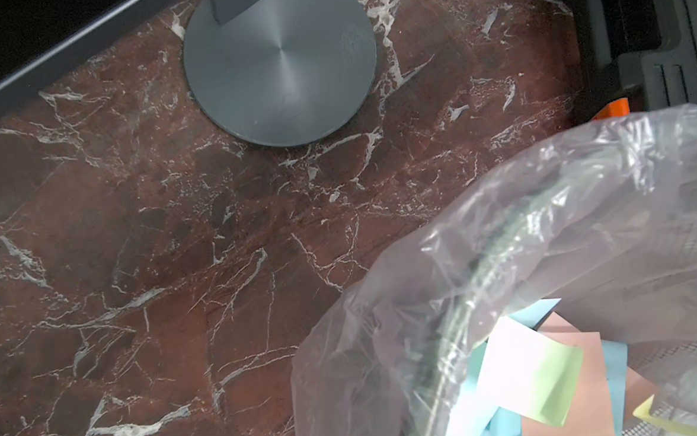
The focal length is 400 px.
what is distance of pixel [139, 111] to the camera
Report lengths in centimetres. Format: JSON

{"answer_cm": 40.7}

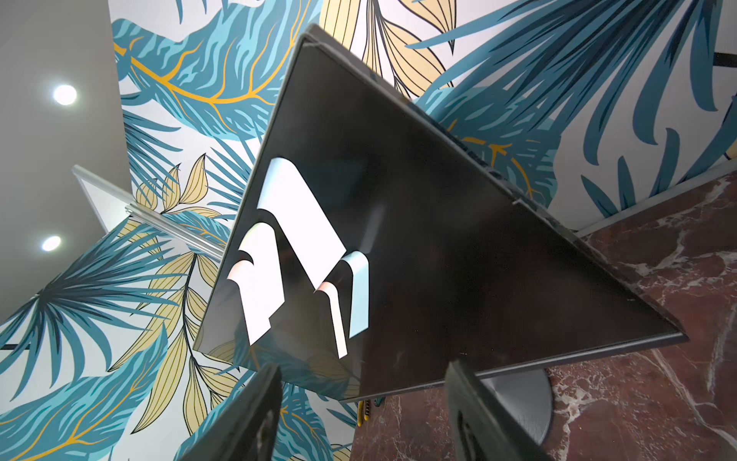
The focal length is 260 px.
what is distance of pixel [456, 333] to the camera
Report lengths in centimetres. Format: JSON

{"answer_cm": 27.9}

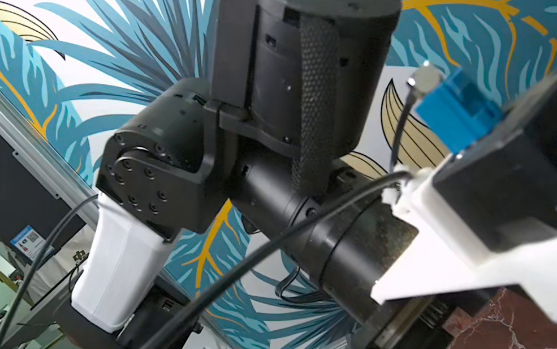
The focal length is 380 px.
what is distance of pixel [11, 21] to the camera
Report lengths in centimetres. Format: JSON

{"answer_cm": 55.3}

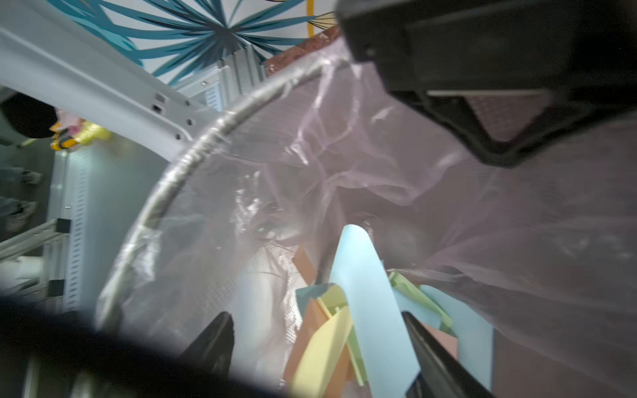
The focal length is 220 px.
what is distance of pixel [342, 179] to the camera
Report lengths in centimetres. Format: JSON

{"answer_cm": 15.5}

